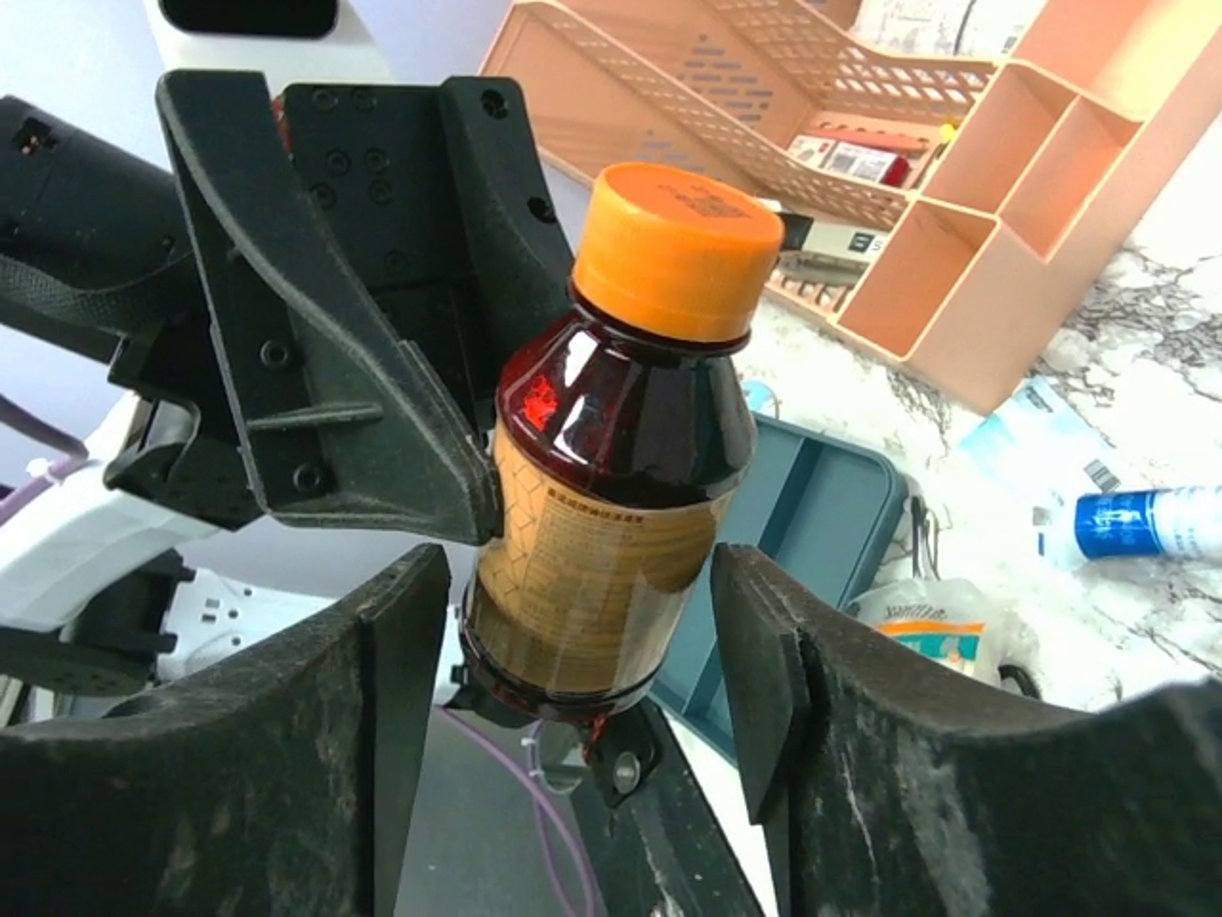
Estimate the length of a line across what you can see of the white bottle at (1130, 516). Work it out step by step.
Actual size ~ 2.7 cm
Edges: (1129, 494), (1132, 555)
Apparent size = sqrt((1132 - 1129)**2 + (555 - 494)**2) = 61 px
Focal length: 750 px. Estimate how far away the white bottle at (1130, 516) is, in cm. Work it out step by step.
Depth = focal length * actual size / apparent size = 750 * 2.7 / 61 = 33.2 cm
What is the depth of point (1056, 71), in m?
0.406
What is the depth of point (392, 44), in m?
0.594
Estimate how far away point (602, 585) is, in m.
0.124
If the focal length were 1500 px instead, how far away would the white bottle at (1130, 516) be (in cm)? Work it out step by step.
Depth = focal length * actual size / apparent size = 1500 * 2.7 / 61 = 66.4 cm
